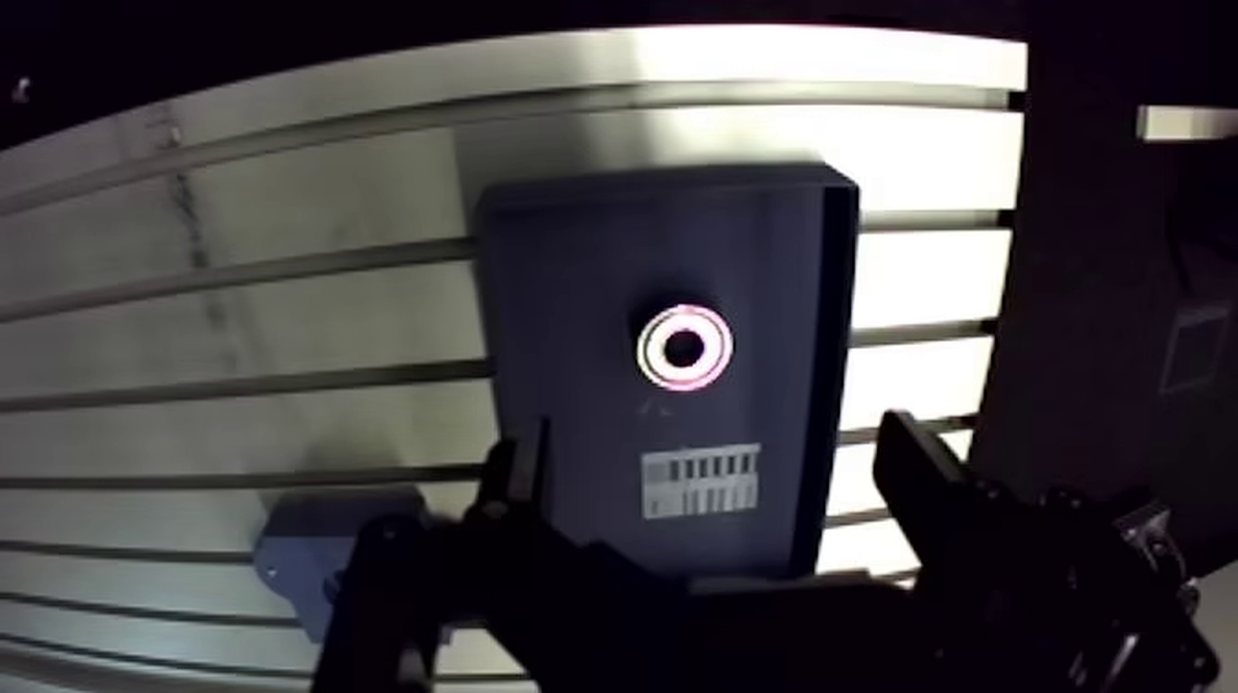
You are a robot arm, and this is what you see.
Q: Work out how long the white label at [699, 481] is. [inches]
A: 2.0 in
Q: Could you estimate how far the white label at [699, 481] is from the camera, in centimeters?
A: 29.8 cm
